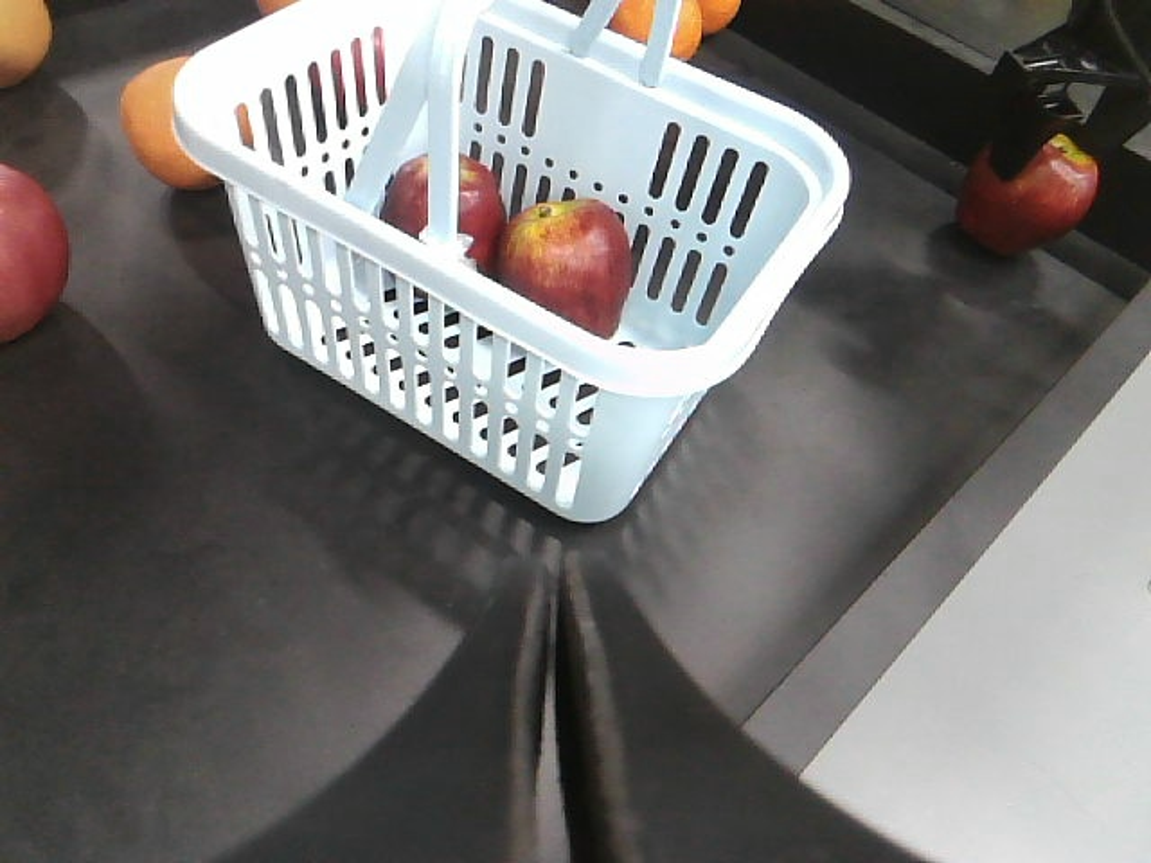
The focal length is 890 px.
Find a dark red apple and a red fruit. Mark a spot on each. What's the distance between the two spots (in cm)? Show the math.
Dark red apple: pixel (1017, 214), depth ≈ 57.8 cm
Red fruit: pixel (33, 234), depth ≈ 43.5 cm
Offset across the image ≈ 55.0 cm
Depth offset = 57.8 - 43.5 = 14.3 cm
Straight-line distance = sqrt(offset across the image^2 + depth offset^2) = sqrt(55.0^2 + 14.3^2) = 56.8 cm
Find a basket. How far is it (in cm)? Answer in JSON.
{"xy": [306, 106], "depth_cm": 44.2}
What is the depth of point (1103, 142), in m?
0.566
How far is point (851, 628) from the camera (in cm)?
34.7
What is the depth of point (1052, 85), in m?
0.508
